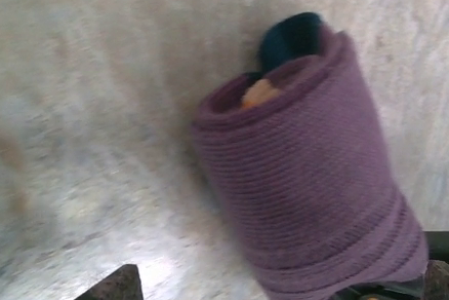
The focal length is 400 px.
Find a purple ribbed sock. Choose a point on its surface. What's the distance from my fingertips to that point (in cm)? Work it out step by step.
Where the fingertips would meet: at (283, 285), depth ≈ 9.6 cm
Purple ribbed sock: at (321, 216), depth ≈ 11.8 cm
Ahead = object depth − fingertip depth = 11.8 − 9.6 = 2.2 cm
Right of the fingertips ≈ 1.1 cm
Down from the fingertips ≈ -1.3 cm
Straight-line distance = √(ahead² + right² + down²) = √(2.2² + 1.1² + (-1.3)²) = 2.8 cm
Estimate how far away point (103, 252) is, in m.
0.119
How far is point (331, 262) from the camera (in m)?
0.122
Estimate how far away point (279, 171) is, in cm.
11.3
